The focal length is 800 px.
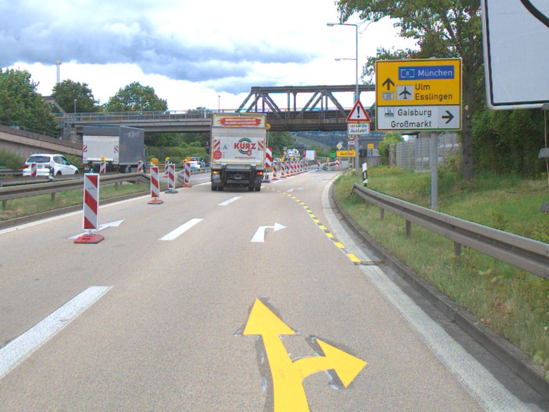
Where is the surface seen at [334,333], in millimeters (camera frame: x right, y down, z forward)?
(559, 1138, 7588)

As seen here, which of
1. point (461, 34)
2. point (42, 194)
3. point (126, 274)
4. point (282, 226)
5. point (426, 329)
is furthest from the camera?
point (461, 34)

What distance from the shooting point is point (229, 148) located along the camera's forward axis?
120ft

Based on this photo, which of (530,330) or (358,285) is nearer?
(530,330)

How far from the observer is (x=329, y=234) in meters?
17.6

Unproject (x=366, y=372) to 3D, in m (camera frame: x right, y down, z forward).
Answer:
(0.70, 1.20, 6.13)

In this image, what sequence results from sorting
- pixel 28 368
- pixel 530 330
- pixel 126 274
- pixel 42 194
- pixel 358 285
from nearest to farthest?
pixel 28 368 → pixel 530 330 → pixel 358 285 → pixel 126 274 → pixel 42 194

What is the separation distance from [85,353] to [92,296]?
112 inches

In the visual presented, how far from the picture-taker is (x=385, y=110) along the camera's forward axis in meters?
23.6

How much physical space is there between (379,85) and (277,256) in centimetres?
1136

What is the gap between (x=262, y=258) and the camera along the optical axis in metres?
13.4

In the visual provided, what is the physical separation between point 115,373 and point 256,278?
504cm

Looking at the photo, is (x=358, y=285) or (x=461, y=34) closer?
(x=358, y=285)

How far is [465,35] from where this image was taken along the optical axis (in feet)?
98.9

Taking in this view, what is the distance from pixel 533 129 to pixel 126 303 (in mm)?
25684

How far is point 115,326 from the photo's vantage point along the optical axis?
25.5 feet

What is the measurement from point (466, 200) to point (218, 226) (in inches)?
299

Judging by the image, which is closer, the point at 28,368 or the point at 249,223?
the point at 28,368

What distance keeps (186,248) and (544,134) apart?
69.7ft

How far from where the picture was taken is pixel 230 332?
757cm

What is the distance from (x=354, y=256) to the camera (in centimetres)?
1363

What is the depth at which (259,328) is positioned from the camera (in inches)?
305

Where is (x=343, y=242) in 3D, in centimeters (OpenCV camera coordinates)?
(136, 69, 1591)
